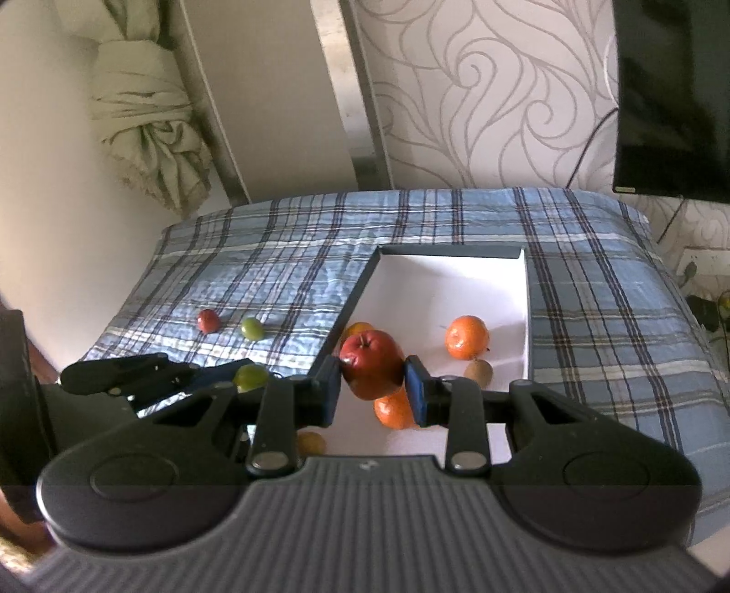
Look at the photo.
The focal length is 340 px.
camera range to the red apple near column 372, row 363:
0.13 m.
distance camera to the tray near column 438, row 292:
0.37 m.
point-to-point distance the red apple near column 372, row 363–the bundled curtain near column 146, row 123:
0.73 m.
